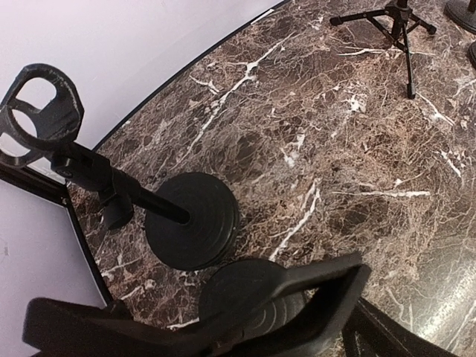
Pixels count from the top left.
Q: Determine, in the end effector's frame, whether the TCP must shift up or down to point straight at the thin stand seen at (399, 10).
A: Up.
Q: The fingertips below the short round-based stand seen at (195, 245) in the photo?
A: Yes.
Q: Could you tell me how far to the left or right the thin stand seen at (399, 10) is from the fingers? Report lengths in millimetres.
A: 217 mm right.
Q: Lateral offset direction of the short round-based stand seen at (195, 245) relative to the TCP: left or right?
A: Left.
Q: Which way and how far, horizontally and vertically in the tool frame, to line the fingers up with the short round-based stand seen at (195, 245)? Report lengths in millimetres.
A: 41 mm left, 82 mm down.
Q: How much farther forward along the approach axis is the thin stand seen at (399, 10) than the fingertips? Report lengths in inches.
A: Roughly 10 in.
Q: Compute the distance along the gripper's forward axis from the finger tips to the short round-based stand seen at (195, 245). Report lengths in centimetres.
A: Roughly 15 cm.
